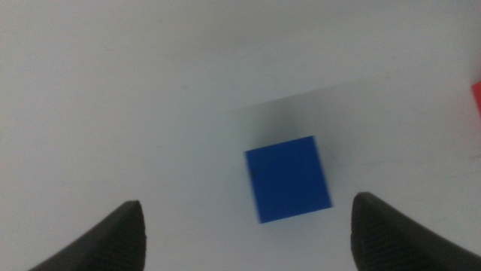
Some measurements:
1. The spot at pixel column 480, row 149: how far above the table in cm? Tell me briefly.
Its height is 0.0 cm.
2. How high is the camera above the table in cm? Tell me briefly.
It's 28.1 cm up.
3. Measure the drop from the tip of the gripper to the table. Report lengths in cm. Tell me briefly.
The drop is 15.7 cm.
